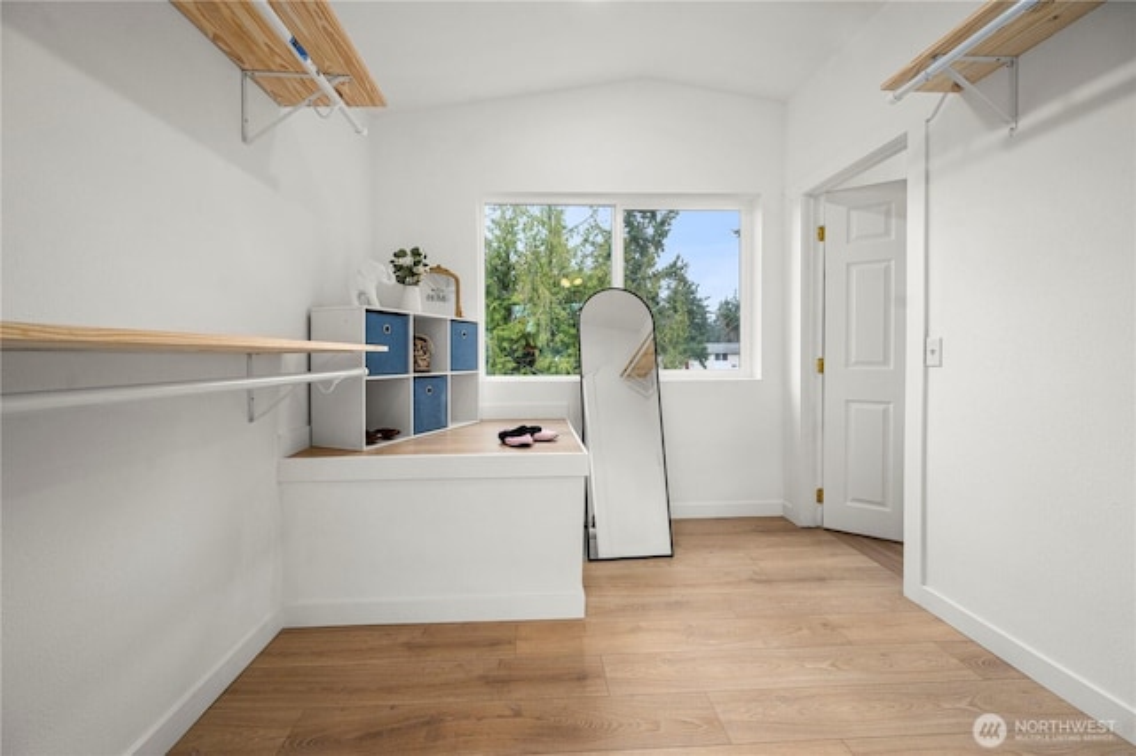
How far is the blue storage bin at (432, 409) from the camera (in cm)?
285.2
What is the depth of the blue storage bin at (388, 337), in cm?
253.1
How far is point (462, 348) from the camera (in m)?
3.172
